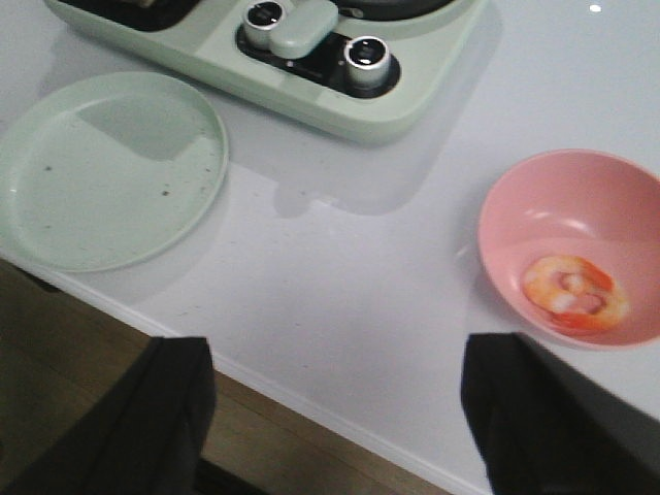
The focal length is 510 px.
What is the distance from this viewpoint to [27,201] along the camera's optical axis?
0.399 meters

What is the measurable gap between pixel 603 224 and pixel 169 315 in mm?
307

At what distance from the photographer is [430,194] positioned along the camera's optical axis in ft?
1.300

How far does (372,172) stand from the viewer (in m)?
0.407

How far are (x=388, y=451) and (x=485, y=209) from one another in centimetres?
16.2

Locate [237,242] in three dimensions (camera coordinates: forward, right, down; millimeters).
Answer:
(381, -67, 5)

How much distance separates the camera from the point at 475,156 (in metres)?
0.411

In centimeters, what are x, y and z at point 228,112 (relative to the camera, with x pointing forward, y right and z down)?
(43.6, -8.4, -10.5)

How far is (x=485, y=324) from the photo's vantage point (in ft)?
1.142

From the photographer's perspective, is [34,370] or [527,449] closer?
[527,449]

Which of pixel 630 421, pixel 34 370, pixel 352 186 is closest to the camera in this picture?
pixel 630 421

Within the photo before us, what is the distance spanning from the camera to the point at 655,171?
399 mm

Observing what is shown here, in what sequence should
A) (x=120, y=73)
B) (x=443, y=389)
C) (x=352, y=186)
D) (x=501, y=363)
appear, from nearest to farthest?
(x=501, y=363) < (x=443, y=389) < (x=352, y=186) < (x=120, y=73)

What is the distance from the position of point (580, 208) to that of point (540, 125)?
0.098 meters

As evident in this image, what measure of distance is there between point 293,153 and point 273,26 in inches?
3.81

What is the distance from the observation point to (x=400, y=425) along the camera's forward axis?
322mm

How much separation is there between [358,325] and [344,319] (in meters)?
0.010

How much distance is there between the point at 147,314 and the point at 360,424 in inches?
6.46

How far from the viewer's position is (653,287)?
32.5 centimetres

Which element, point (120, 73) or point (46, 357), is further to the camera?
point (46, 357)

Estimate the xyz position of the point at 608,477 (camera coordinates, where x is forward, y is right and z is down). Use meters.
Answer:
(0.070, 0.039, 0.033)

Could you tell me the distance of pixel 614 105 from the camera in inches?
16.91
